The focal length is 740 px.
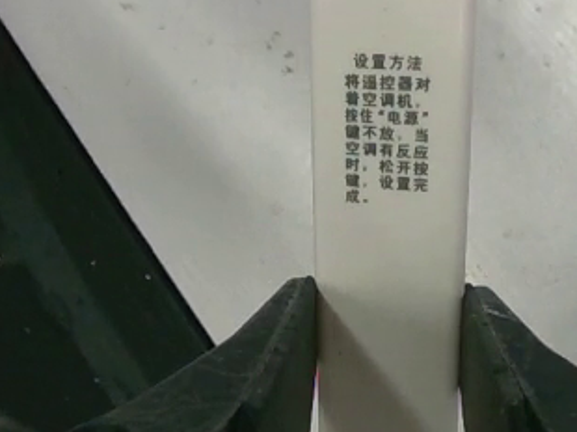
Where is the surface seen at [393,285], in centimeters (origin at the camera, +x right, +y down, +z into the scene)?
(1.9, 1.2, 12.9)

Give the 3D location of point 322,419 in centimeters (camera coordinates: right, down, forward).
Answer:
(0.7, 3.9, 14.1)

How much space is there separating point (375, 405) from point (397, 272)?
0.088 feet

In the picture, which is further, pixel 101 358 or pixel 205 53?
pixel 101 358

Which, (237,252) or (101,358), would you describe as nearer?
(237,252)

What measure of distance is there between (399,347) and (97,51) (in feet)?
1.034

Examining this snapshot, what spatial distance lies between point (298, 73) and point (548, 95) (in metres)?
0.118

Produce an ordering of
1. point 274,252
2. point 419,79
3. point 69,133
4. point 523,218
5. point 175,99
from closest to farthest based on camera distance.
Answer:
point 419,79
point 523,218
point 274,252
point 175,99
point 69,133

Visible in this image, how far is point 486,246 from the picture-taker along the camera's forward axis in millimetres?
311

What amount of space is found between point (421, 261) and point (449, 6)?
43mm

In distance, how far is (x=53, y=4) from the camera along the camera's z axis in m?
0.415

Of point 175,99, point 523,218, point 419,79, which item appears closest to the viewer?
point 419,79

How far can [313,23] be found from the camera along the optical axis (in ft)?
0.400

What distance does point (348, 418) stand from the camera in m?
0.139

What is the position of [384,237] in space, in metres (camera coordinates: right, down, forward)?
(0.017, 0.004, 0.127)

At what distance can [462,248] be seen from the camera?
4.91 inches

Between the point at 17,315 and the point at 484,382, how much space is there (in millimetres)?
364

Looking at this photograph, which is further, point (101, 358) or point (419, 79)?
point (101, 358)

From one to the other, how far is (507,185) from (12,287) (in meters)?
0.275

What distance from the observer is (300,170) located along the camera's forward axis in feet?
1.150

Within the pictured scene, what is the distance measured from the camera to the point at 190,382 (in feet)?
0.309

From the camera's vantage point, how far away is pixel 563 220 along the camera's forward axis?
0.296 m

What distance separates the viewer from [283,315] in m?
0.121
